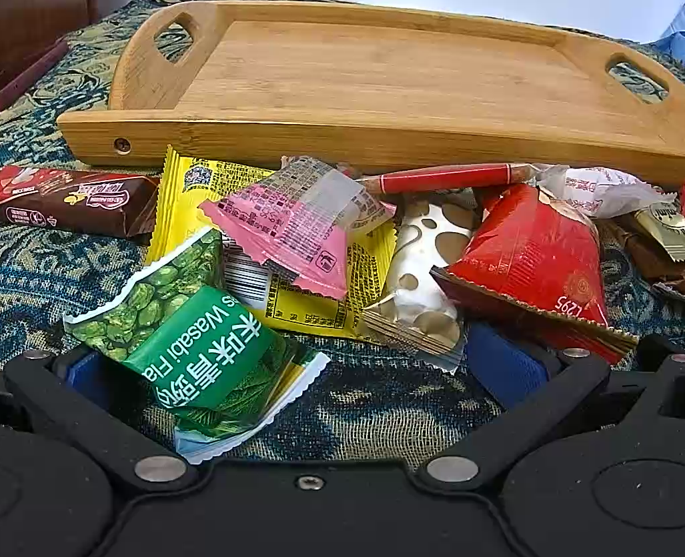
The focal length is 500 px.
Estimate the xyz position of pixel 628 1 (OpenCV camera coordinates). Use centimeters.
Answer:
(49.8, -44.2, 64.2)

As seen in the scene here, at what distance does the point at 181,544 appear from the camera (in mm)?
50

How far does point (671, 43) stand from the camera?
0.639 metres

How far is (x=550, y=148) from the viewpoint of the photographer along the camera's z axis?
20.6 cm

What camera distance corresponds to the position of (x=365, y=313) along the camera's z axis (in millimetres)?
150

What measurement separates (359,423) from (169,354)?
0.180ft

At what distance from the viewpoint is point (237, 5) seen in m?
0.372

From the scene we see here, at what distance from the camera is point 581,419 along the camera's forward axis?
82 millimetres

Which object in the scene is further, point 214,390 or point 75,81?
point 75,81

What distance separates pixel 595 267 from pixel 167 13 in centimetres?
29.7

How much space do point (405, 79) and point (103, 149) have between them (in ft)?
0.613

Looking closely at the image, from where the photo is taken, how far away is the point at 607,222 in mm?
189

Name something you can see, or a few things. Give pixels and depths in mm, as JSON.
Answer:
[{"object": "wasabi pea pack", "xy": [192, 345], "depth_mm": 116}]

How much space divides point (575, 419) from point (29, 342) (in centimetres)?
15.5

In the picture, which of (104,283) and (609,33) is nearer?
(104,283)

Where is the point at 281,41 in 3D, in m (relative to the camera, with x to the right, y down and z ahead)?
(-0.044, -0.176, 0.339)

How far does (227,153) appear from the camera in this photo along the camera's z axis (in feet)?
0.664

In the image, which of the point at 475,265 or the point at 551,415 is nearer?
the point at 551,415
